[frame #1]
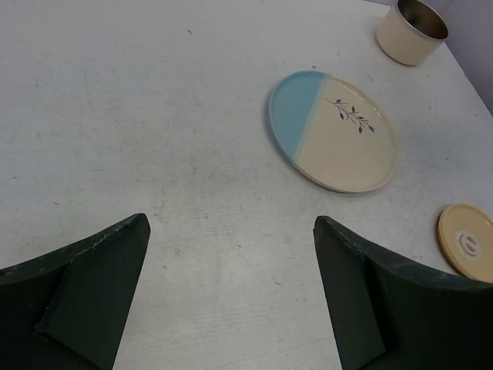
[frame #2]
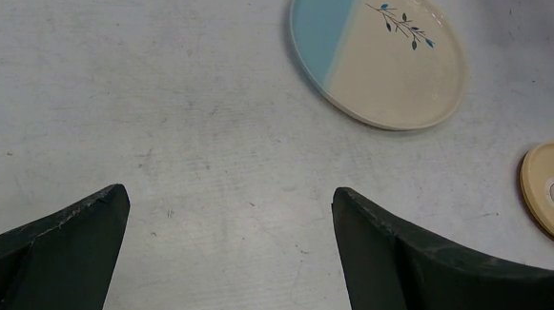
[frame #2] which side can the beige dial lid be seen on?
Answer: Right.
